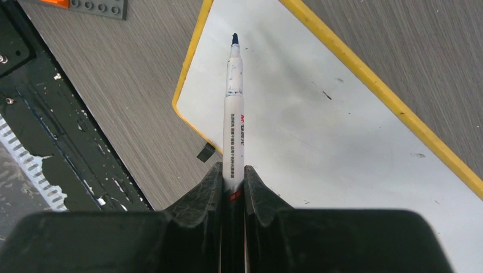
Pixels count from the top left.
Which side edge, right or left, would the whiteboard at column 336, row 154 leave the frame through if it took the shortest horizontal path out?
right
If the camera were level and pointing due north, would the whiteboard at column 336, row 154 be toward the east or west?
east
